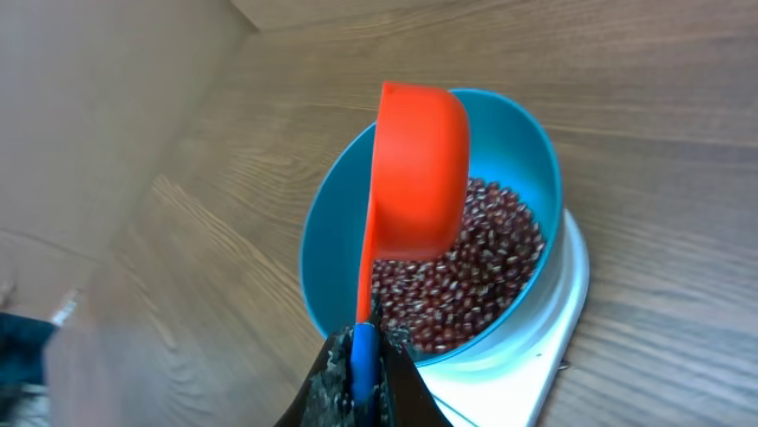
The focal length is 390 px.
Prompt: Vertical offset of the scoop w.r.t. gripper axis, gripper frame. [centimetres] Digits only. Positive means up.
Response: 3.9

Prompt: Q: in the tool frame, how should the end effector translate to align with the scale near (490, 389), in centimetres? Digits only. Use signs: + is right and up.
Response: (6.8, -12.1)

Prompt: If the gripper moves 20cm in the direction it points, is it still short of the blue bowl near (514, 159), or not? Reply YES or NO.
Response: NO

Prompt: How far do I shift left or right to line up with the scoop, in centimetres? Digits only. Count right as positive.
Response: 1.2

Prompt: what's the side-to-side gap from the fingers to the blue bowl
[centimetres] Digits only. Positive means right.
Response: 8.7

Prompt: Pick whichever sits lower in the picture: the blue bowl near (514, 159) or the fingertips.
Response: the fingertips

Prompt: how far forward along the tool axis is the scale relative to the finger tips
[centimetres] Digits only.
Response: 9.3

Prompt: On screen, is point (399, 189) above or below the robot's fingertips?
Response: above

